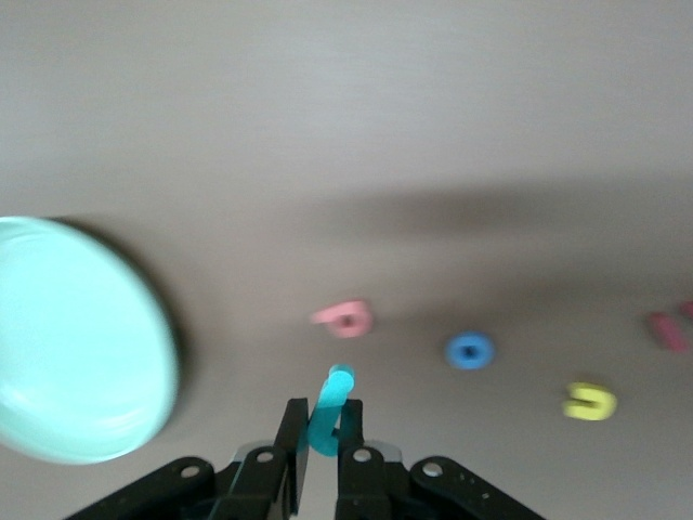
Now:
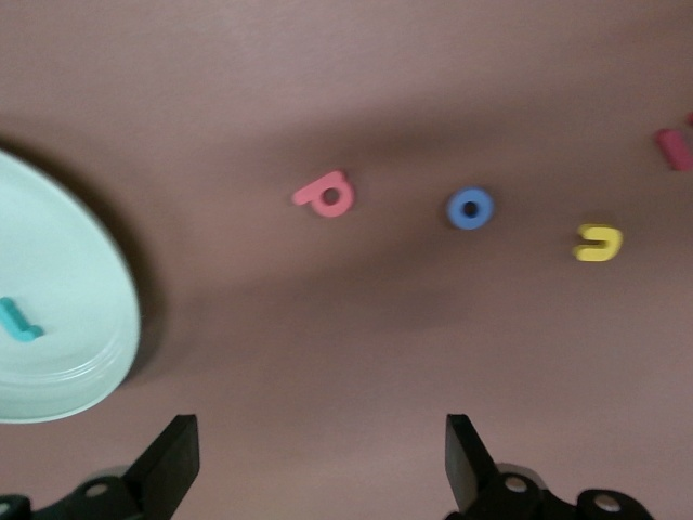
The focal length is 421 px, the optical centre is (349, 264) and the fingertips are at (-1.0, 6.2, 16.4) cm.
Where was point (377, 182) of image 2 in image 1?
[393, 314]
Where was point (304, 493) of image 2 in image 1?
out of view
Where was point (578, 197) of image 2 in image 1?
[574, 358]
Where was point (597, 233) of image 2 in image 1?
[590, 393]
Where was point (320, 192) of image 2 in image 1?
[338, 316]
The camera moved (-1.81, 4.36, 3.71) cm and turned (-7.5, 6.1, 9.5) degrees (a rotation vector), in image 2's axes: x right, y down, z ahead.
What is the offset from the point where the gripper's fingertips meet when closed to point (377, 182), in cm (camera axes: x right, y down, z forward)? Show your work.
Match in image 1: (393, 314)
Lens distortion: small
Without the rotation = (393, 314) rotated by (7.5, -6.1, -9.5) degrees = (351, 255)
Parallax in y = 255 - 182 = 73 px
Pixels from centre = 255 - 264 = -9 px
Depth = (focal length * move down - pixels from centre * move ahead) / parallax = (421 * 4.36 - (-9) * 3.71) / 73 = (1835.56 - (-33.39)) / 73 = 1868.95 / 73 = 25.6 cm
Right of the camera = (x - centre x) * depth / focal length = (377 - 349) * 25.6 / 421 = 1.7 cm
Down from the camera = (y - centre y) * depth / focal length = (182 - 264) * 25.6 / 421 = -5.0 cm
Offset = (right, down, depth) - fingertips = (1.7, -5.0, 25.6) - (-1.0, 6.2, 16.4) = (2.7, -11.2, 9.2) cm
If I closed now, would that point be between the fingertips? no
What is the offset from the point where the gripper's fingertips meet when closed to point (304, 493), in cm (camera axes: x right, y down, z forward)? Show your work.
Match in image 1: out of view, so can't triangulate
Depth by eye ≈ 36.1 cm
Right of the camera ≈ -3.9 cm
Down from the camera ≈ 19.8 cm
Offset = (right, down, depth) - fingertips = (-3.9, 19.8, 36.1) - (-1.0, 6.2, 16.4) = (-2.9, 13.6, 19.7) cm
If I closed now, would that point be between the fingertips? no
